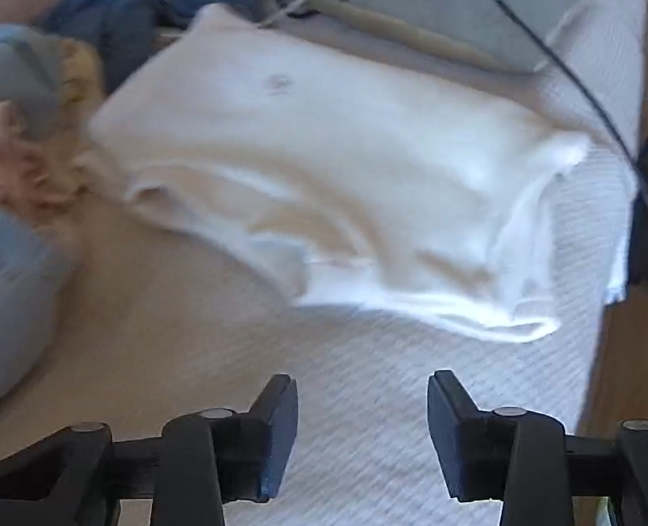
Tell me which of pixel (345, 288) and the folded white garment near (353, 172) is more distant from the lens. Answer: The folded white garment near (353, 172)
Which is farther from the spot the photo was taken from, pixel (491, 443) or pixel (110, 67)? Answer: Pixel (110, 67)
Tell me how far into the scene pixel (121, 275) sits, measured from the camera. Answer: ~14.1 inches
Which is closest to the camera between pixel (446, 32) and pixel (111, 254)? Answer: Pixel (111, 254)
